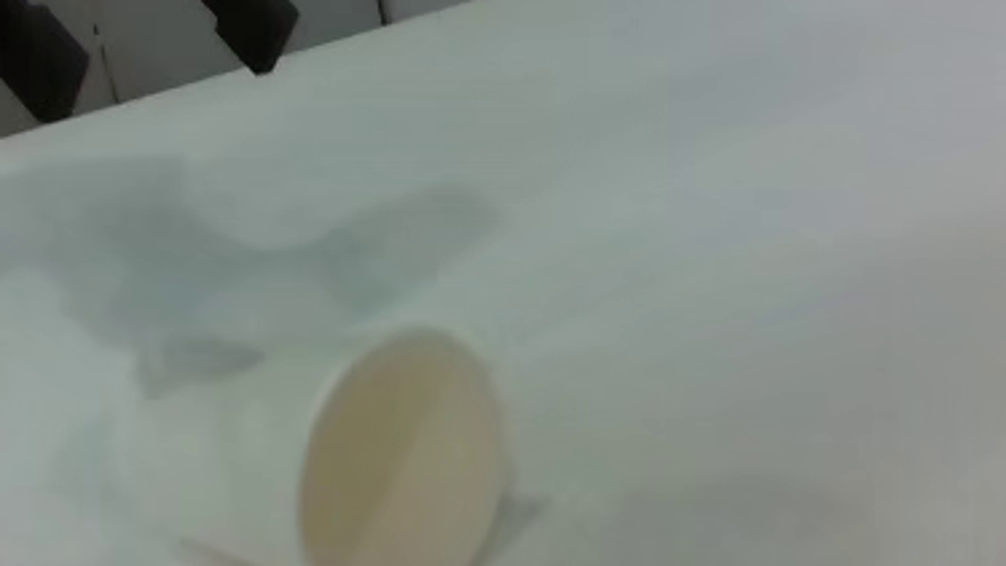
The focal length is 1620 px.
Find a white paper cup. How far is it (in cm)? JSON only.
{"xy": [390, 465], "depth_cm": 40.9}
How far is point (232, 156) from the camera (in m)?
0.684
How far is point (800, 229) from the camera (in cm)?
54.0
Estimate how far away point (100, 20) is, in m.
2.097
